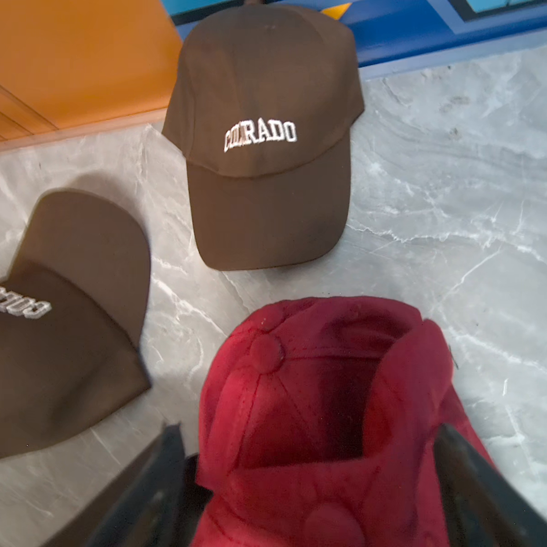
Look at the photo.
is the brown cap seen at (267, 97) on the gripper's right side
no
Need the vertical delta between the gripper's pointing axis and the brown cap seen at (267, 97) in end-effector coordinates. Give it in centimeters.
up 9.1 cm
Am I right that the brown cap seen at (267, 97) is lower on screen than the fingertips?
no
